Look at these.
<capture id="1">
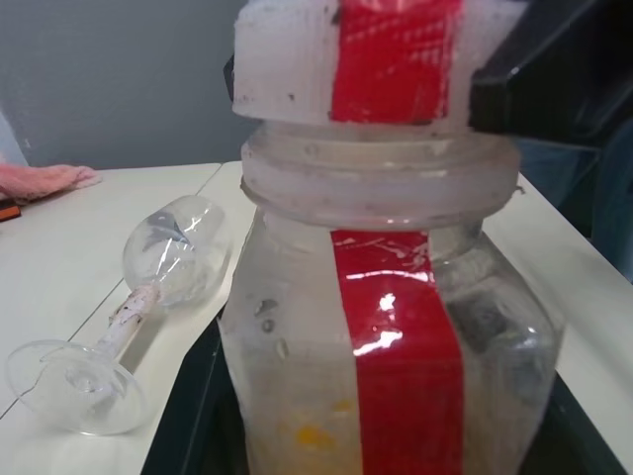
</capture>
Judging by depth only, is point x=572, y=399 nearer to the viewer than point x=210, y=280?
yes

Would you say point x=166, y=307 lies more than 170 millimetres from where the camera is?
yes

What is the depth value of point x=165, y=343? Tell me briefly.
Looks like 265 millimetres.

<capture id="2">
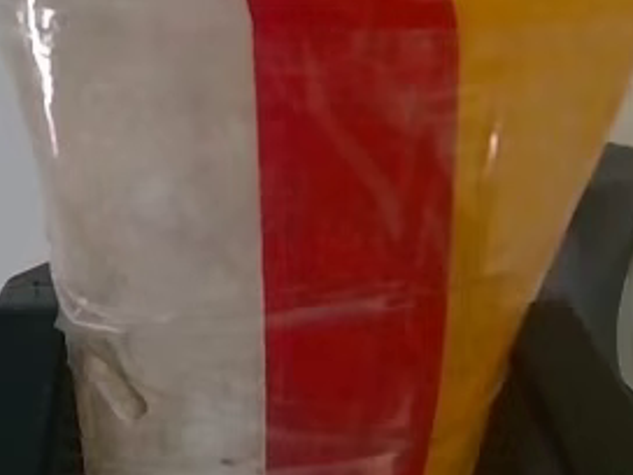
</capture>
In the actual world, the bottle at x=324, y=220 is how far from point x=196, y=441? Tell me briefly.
My estimate is 21 millimetres.

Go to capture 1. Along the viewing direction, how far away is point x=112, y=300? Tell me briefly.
Estimated at 316 millimetres.

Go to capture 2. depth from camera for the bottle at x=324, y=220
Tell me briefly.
Close to 62 millimetres.

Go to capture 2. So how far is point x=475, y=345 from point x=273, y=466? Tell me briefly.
18 millimetres or so.

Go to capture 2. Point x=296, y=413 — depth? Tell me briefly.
69 millimetres, roughly.

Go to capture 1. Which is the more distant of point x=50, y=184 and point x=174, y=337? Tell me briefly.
Point x=50, y=184 is deeper.

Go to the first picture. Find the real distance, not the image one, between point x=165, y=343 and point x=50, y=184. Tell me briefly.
Straight line: 428 millimetres.

